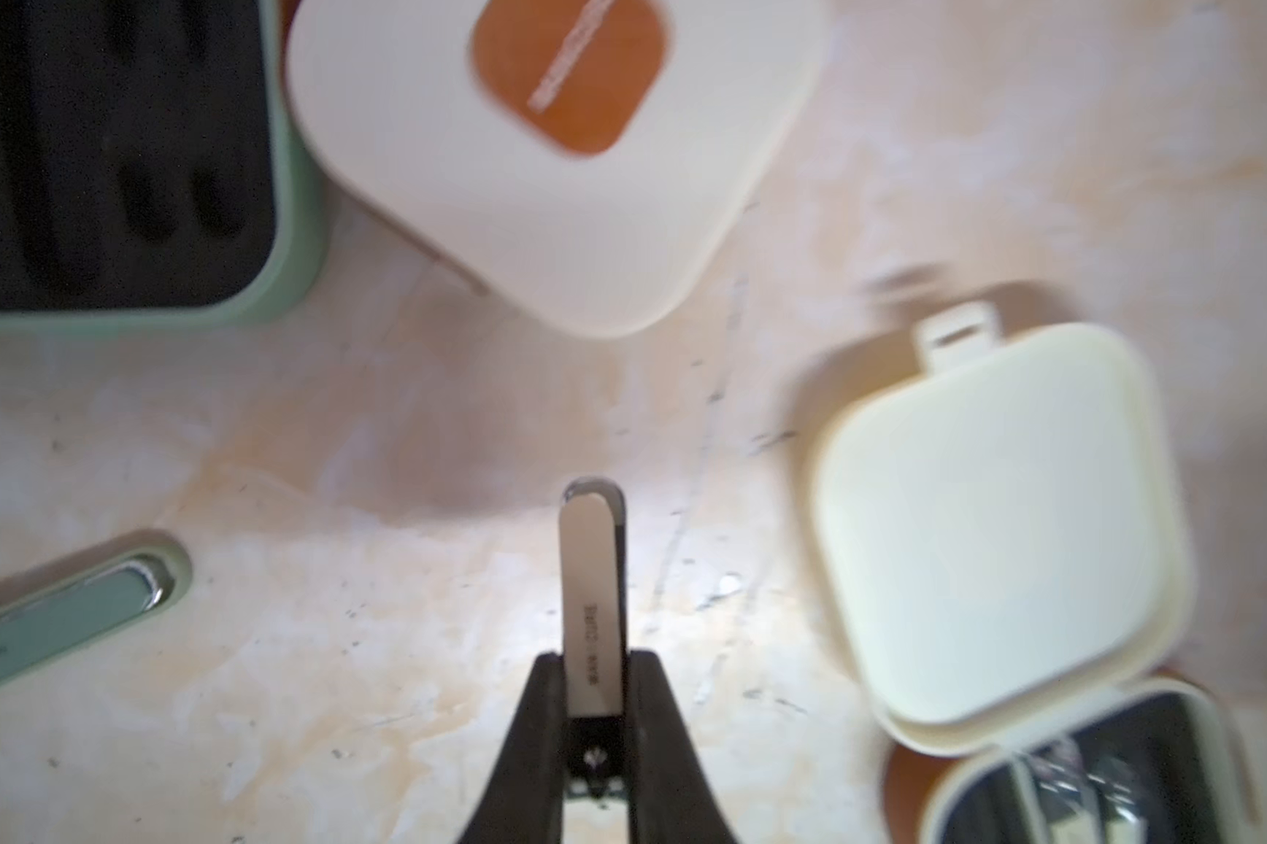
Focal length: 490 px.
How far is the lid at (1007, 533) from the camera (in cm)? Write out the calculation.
Real size ≈ 11.9 cm
Edge pixels: (938, 314), (1062, 705)
Apparent size = √((1062 - 938)² + (705 - 314)²) = 410 px
Distance from the camera = focal length · real size / apparent size = 490 · 11.9 / 410 = 14.2 cm
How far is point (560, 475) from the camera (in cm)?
14.5
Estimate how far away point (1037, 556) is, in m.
0.161
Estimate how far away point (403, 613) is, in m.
0.144
